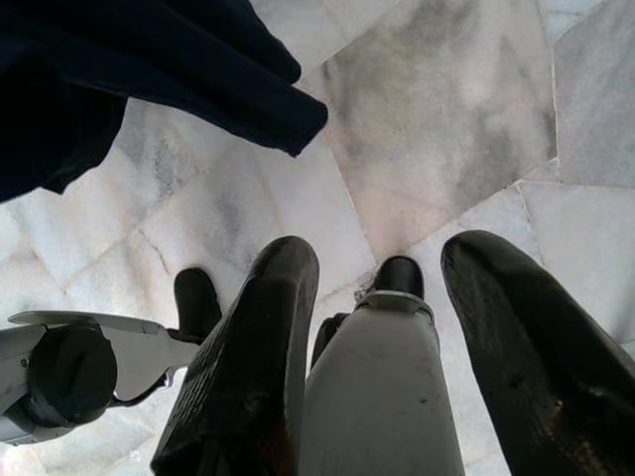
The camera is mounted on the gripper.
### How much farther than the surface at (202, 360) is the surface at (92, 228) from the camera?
623 millimetres

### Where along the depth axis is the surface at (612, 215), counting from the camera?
550 millimetres

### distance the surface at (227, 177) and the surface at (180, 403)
598 millimetres

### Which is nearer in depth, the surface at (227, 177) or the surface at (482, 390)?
the surface at (482, 390)

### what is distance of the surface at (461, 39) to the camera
563 millimetres

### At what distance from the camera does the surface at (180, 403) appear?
63 millimetres

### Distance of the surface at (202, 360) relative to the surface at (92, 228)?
725 millimetres

